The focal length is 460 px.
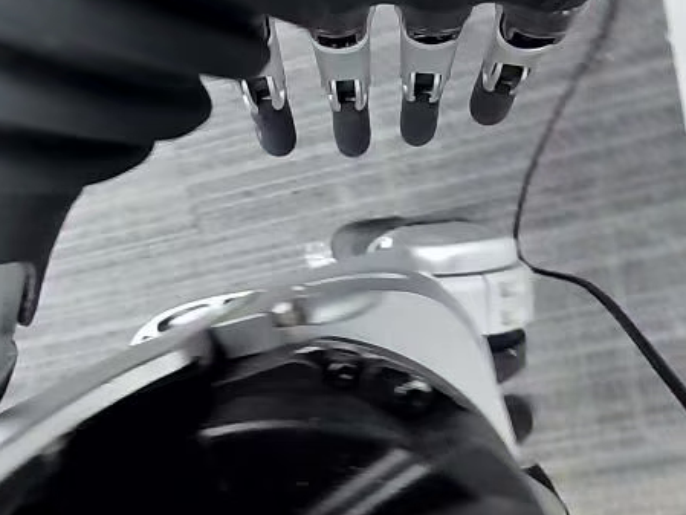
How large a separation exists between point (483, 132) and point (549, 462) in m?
0.475

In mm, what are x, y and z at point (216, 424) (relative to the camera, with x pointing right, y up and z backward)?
(-31, -41, -112)

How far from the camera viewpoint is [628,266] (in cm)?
61.3

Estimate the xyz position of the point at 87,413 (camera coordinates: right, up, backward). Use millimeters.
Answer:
(-60, -37, -109)

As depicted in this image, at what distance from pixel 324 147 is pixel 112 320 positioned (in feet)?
1.304

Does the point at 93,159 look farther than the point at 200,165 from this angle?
No

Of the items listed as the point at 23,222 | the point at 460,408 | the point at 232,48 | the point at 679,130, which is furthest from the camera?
the point at 679,130

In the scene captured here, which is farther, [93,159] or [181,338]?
[181,338]

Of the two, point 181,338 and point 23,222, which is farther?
point 181,338

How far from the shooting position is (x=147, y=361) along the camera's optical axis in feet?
0.401

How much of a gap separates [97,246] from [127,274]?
5.9cm

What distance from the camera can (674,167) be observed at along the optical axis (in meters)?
0.597

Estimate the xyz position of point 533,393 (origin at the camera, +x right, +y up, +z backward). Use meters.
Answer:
(0.271, -0.193, -0.638)

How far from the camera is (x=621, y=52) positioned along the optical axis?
0.597 metres

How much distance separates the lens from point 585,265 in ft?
2.023

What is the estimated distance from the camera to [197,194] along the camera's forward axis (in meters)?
0.654

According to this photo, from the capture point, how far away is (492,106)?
0.183m

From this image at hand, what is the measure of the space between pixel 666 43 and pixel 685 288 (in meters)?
0.321

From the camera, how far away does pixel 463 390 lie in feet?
0.521

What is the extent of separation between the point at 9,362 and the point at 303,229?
0.527 m

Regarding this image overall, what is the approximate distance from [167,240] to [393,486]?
62.5cm

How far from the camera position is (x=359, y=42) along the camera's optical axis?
14.1cm

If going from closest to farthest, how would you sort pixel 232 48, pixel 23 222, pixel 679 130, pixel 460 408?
pixel 232 48, pixel 23 222, pixel 460 408, pixel 679 130
